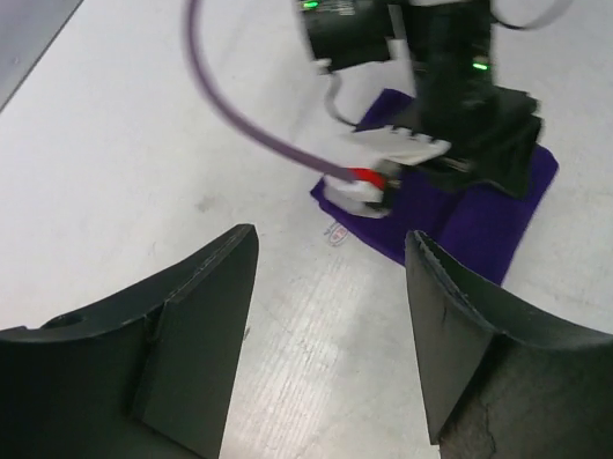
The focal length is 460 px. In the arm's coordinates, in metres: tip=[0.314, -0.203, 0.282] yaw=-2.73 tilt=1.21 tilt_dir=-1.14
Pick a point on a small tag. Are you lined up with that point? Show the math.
Small tag: at (335, 237)
Going straight down, the gripper lands at: (356, 302)
Offset right in the picture ≈ -0.019 m
Offset up in the picture ≈ 0.059 m
Picture right, in the arm's axes = (cos(yaw), sin(yaw)) = (cos(-2.73), sin(-2.73)) = (-0.916, -0.400)
Picture up, in the arm's axes = (-sin(yaw), cos(yaw)) = (0.400, -0.916)
Move = offset right × picture right + offset up × picture up = -0.019 × (-0.916, -0.400) + 0.059 × (0.400, -0.916) = (0.041, -0.046) m
Goal = tip + move = (0.314, -0.203) + (0.041, -0.046) = (0.355, -0.249) m
Distance to move = √(0.041² + (-0.046)²) = 0.062 m
Lined up (within 0.02 m)? 0.062 ≥ 0.02, so no
